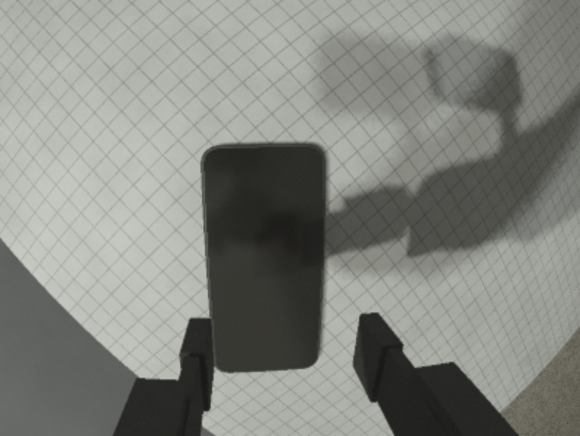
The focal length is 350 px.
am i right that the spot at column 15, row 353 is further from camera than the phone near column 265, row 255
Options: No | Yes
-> Yes
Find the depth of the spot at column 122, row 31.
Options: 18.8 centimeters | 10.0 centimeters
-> 18.8 centimeters
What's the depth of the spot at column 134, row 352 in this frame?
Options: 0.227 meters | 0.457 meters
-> 0.227 meters
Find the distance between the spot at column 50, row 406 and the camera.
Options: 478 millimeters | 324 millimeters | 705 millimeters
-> 324 millimeters
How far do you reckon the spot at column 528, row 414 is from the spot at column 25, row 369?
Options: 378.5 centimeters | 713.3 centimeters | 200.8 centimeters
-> 200.8 centimeters
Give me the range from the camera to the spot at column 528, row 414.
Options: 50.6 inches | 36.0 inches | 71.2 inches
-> 50.6 inches
